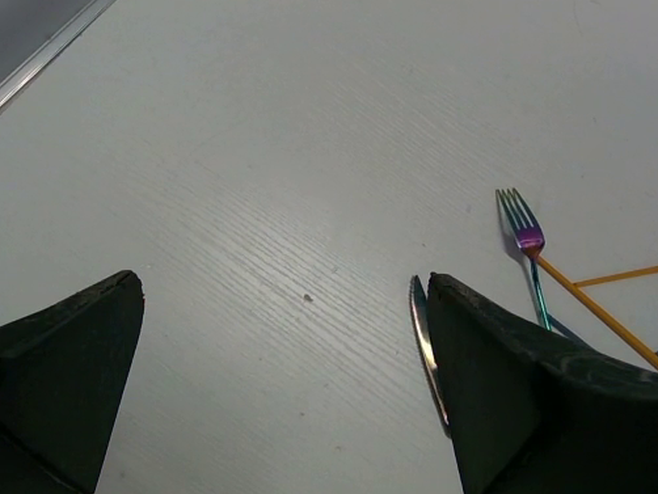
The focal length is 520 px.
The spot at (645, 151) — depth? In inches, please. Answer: It's about 19.0 in away.
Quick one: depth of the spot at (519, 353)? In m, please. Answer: Depth: 0.089 m.
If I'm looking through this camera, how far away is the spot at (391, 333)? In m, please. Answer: Approximately 0.383 m.
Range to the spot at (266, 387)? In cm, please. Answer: 35.2 cm.
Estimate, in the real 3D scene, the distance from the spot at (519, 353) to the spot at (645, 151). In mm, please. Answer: I'd say 485 mm.
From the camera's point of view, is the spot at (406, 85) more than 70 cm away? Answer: No
